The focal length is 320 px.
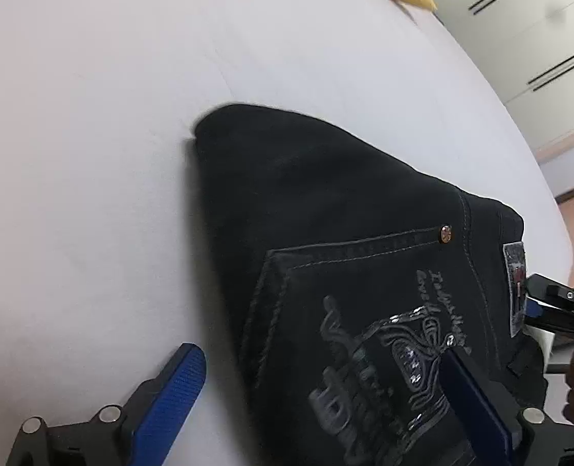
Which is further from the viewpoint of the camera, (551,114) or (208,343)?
(551,114)

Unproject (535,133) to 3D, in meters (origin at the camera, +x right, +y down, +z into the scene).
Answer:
(2.097, -0.947, 2.000)

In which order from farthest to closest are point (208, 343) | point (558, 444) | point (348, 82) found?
point (348, 82)
point (208, 343)
point (558, 444)

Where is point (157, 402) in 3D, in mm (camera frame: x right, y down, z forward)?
(-39, 47, 76)

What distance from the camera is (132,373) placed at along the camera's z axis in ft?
0.320

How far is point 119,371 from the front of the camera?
0.096 meters

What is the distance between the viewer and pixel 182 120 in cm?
15.4

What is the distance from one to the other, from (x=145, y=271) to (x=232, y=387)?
58 millimetres

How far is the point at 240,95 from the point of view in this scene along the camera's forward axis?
7.23 inches

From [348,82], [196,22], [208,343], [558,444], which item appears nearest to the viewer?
[558,444]

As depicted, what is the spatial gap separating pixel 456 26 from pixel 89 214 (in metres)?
3.262

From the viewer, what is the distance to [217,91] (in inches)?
6.89

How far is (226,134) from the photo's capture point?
14.0 centimetres

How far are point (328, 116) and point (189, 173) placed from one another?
126 mm

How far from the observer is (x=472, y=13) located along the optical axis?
6.581 ft

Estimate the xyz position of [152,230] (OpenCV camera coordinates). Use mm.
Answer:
(-57, -2, 125)

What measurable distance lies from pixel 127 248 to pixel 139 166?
0.040 metres

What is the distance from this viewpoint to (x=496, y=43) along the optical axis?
6.488 feet

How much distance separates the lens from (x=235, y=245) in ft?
0.395

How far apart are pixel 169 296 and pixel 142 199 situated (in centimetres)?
4.4

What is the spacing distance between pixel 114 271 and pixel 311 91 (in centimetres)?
19.0

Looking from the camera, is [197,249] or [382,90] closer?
[197,249]

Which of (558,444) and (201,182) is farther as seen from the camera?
(201,182)
